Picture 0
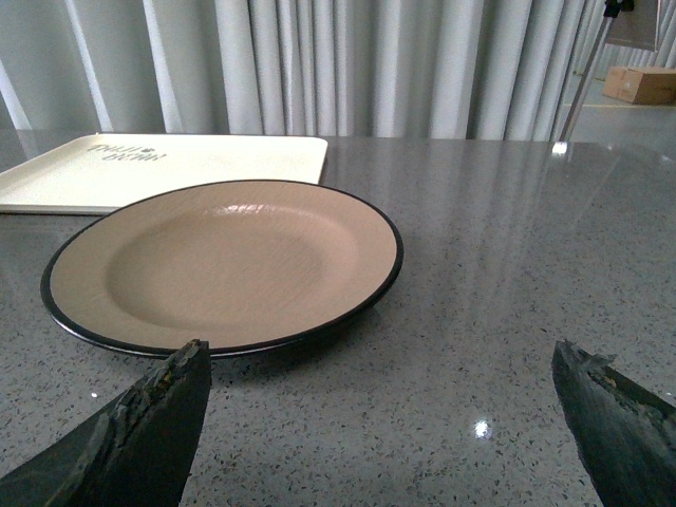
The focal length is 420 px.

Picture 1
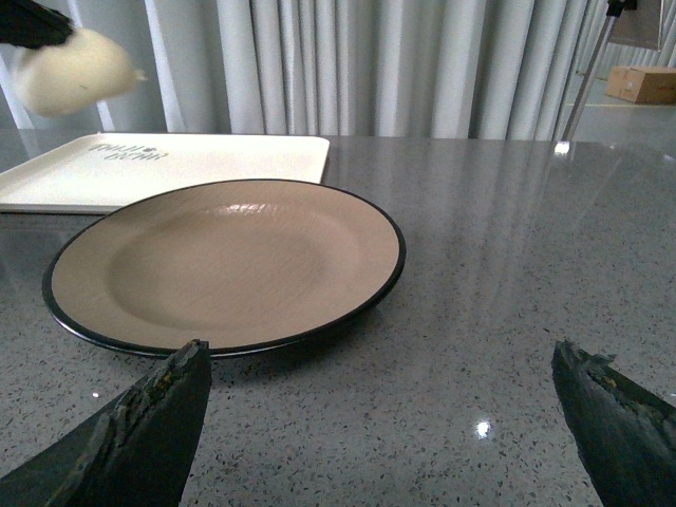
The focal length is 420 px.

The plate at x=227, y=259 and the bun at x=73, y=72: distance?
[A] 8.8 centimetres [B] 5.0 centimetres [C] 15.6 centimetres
C
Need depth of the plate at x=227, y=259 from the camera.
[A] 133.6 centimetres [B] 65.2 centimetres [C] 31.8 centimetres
C
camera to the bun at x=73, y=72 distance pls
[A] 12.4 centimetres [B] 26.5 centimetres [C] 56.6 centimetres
B
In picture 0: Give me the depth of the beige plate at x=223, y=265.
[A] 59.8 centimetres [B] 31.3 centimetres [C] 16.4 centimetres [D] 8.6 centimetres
B
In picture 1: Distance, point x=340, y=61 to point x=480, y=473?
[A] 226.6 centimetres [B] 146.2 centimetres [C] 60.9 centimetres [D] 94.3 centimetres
C
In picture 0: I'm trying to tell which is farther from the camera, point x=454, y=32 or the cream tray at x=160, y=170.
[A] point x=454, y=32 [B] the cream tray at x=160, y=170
A
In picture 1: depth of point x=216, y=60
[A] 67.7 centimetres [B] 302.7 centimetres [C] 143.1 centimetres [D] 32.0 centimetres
A
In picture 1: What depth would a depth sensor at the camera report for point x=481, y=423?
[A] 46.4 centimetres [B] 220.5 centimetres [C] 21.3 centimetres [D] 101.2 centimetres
C
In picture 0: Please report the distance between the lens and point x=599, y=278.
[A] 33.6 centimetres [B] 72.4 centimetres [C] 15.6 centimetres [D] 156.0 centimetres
A
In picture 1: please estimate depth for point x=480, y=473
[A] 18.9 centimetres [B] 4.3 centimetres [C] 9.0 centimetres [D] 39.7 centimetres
A
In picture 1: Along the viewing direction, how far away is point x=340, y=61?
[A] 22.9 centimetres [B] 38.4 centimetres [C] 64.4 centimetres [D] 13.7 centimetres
C
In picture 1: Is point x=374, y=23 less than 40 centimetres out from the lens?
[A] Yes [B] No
B
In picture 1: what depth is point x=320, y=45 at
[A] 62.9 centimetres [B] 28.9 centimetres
A
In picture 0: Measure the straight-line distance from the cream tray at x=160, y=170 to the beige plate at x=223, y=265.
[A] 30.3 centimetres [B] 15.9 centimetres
A
